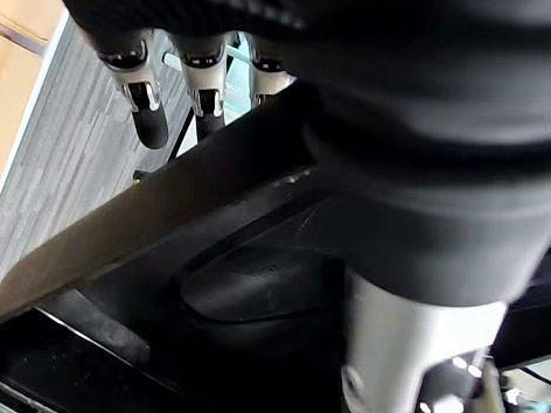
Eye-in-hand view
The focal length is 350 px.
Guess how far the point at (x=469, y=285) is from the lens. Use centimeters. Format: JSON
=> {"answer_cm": 6.3}
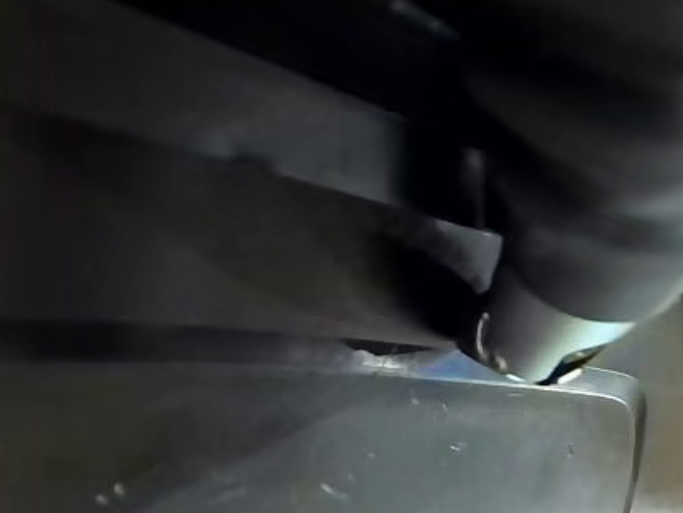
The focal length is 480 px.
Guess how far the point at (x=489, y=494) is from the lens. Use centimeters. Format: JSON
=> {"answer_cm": 11.6}
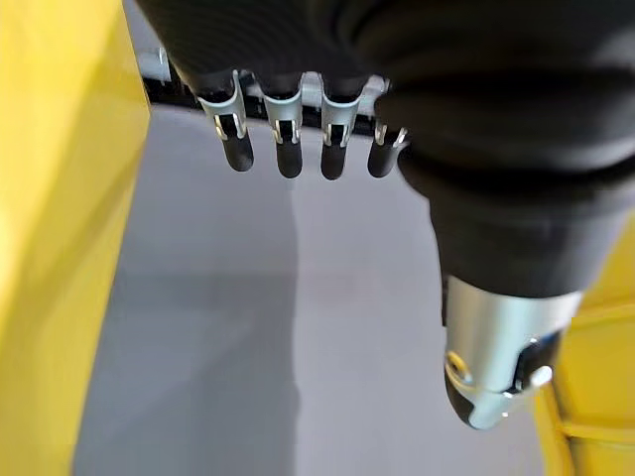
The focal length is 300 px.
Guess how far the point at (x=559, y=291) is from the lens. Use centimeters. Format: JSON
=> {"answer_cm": 6.1}
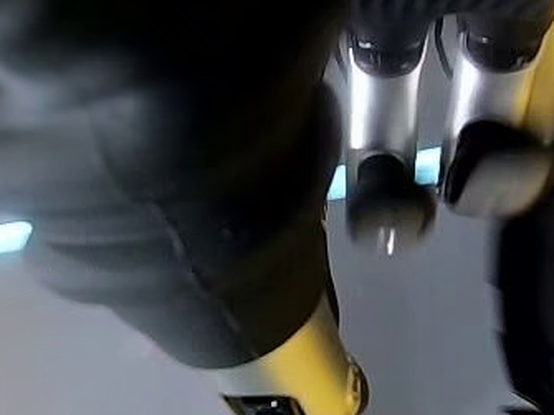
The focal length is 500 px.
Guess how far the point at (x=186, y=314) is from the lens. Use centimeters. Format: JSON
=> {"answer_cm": 7.2}
